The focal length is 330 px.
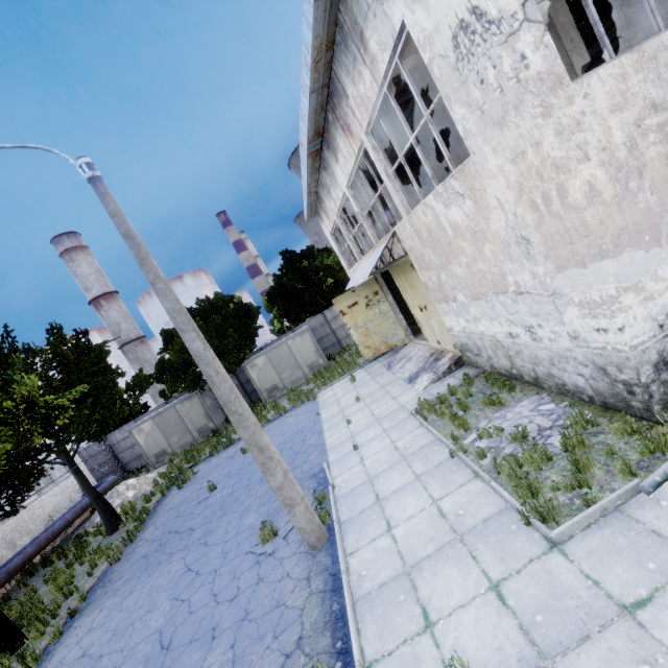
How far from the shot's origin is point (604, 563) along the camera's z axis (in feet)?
13.3

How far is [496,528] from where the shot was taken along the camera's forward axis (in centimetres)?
525

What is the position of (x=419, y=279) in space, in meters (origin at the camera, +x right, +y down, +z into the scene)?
(2.94, -1.90, 11.56)

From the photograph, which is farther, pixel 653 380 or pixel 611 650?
pixel 653 380

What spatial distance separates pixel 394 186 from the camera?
32.0 ft

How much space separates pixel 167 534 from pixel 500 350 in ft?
41.5

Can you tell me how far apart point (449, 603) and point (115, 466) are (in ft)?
99.5

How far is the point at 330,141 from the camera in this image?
12.5 m

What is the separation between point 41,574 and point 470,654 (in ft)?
66.0

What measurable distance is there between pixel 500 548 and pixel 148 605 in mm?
8666

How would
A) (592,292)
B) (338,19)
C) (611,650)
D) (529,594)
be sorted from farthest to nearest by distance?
1. (338,19)
2. (592,292)
3. (529,594)
4. (611,650)

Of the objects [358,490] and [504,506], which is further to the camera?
[358,490]

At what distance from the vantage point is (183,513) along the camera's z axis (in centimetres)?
1302

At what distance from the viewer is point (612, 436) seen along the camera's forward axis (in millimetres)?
5699

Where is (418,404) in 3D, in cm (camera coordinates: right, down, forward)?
(255, 214, 1015)

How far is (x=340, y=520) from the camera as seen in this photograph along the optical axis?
7477 mm

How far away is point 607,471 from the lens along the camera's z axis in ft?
16.9

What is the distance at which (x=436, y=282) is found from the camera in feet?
34.1

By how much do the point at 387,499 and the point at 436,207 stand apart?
686 cm

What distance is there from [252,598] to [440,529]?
4062mm

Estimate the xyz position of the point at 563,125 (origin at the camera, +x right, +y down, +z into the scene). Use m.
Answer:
(3.37, -3.06, 4.91)

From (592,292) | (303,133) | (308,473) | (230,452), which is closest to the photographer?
(592,292)

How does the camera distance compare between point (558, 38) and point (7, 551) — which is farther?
point (7, 551)
